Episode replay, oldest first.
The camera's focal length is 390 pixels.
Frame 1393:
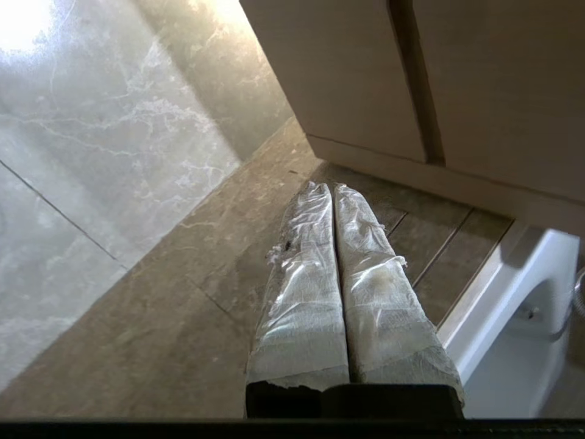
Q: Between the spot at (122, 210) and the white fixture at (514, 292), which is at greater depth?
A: the spot at (122, 210)
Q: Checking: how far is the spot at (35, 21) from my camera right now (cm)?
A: about 61.1 cm
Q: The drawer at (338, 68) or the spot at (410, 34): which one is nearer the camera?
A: the spot at (410, 34)
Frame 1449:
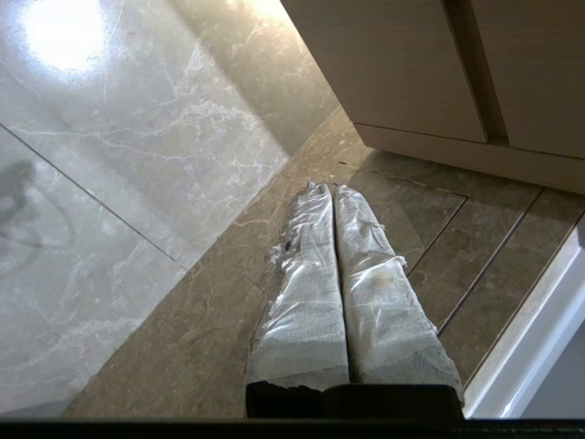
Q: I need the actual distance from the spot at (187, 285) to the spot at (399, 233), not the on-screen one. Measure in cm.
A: about 46.5 cm
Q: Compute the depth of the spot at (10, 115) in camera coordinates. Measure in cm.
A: about 61.3 cm
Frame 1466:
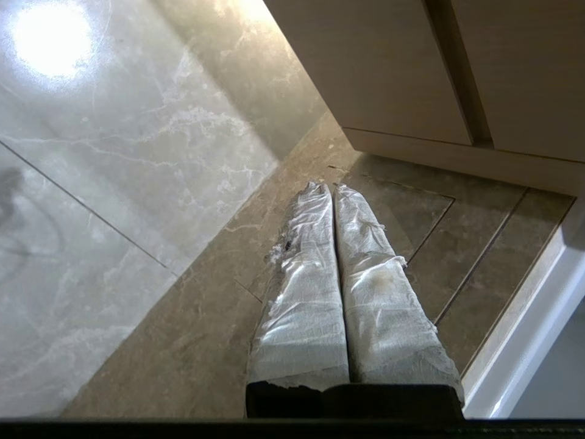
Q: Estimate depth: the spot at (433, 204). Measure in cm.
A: about 60.0 cm
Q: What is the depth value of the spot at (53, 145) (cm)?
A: about 66.0 cm
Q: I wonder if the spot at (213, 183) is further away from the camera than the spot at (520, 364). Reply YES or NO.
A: YES
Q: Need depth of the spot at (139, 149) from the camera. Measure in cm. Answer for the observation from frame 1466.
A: about 74.3 cm
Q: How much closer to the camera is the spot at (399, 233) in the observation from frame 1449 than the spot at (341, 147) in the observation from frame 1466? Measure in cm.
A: 22.4 cm
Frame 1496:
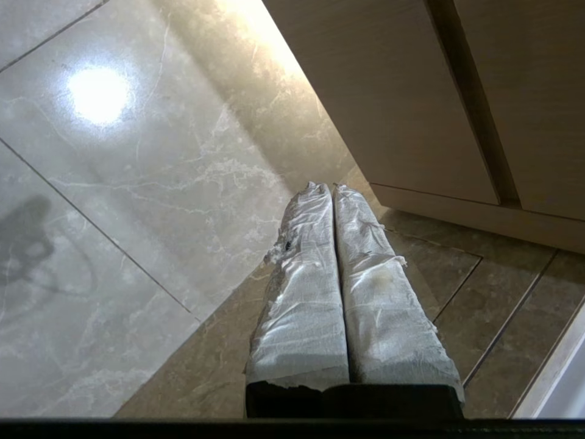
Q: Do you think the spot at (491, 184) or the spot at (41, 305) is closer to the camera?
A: the spot at (491, 184)
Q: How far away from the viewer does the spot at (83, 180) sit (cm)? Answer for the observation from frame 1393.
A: about 72.5 cm
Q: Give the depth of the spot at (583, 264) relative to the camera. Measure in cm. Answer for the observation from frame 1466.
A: about 47.8 cm
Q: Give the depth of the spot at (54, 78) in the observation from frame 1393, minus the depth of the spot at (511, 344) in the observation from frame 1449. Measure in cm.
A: 21.2 cm
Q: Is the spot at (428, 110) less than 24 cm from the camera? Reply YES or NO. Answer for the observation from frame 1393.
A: NO
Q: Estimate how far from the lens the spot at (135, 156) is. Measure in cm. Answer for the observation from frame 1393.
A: about 77.1 cm
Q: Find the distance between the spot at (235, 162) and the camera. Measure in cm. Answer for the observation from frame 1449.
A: about 85.3 cm
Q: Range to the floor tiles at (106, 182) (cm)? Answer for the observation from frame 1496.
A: about 71.2 cm
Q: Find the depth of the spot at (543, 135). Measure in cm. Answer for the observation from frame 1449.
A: about 43.8 cm
